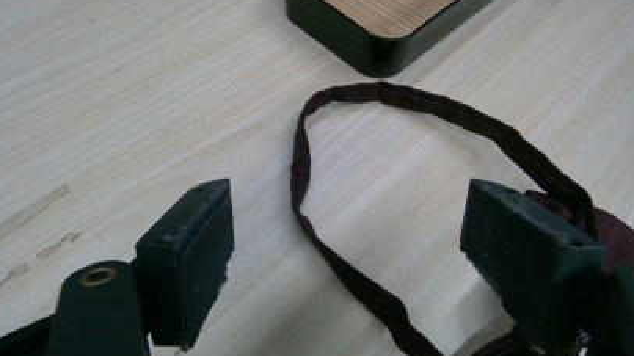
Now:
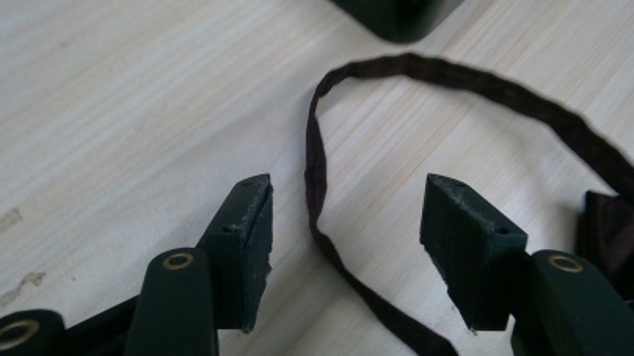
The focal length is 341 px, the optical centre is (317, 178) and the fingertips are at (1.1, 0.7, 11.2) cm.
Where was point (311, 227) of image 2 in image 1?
[294, 210]
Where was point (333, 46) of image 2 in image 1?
[324, 78]
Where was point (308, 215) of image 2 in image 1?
[292, 201]
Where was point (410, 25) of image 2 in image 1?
[385, 63]
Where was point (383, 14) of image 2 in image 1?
[362, 54]
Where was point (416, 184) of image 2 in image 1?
[382, 183]
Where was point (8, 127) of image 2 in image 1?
[68, 126]
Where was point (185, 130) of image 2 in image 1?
[202, 134]
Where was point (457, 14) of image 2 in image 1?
[426, 57]
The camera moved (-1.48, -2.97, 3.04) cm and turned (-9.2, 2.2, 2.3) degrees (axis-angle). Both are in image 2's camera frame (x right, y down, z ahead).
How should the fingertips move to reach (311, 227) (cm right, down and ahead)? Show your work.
Match in image 1: (294, 210)
Lens distortion: small
Corrected for the turn = (294, 210) rotated by (9.2, -2.2, -2.3) degrees = (281, 156)
Parallax in y = 156 - 227 = -71 px
Pixels from centre = 156 - 178 = -22 px
Depth = (focal length * move down - pixels from centre * move ahead) / parallax = (341 * (-2.97) - (-22) * 3.04) / (-71) = (-1012.77 - (-66.88)) / (-71) = -945.89 / (-71) = 13.3 cm
Right of the camera = (x - centre x) * depth / focal length = (311 - 317) * 13.3 / 341 = -0.2 cm
Down from the camera = (y - centre y) * depth / focal length = (227 - 178) * 13.3 / 341 = 1.9 cm
Offset = (right, down, depth) - fingertips = (-0.2, 1.9, 13.3) - (1.1, 0.7, 11.2) = (-1.3, 1.2, 2.1) cm
Is that point where the fingertips would close? no
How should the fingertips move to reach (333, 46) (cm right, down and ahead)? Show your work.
Match in image 1: (324, 78)
Lens distortion: small
Corrected for the turn = (324, 78) rotated by (9.2, -2.2, -2.3) degrees = (305, 15)
Parallax in y = 15 - 46 = -31 px
Pixels from centre = 15 - 178 = -163 px
Depth = (focal length * move down - pixels from centre * move ahead) / parallax = (341 * (-2.97) - (-163) * 3.04) / (-31) = (-1012.77 - (-495.52)) / (-31) = -517.25 / (-31) = 16.7 cm
Right of the camera = (x - centre x) * depth / focal length = (333 - 317) * 16.7 / 341 = 0.8 cm
Down from the camera = (y - centre y) * depth / focal length = (46 - 178) * 16.7 / 341 = -6.5 cm
Offset = (right, down, depth) - fingertips = (0.8, -6.5, 16.7) - (1.1, 0.7, 11.2) = (-0.3, -7.2, 5.5) cm
Is that point where the fingertips would close? no
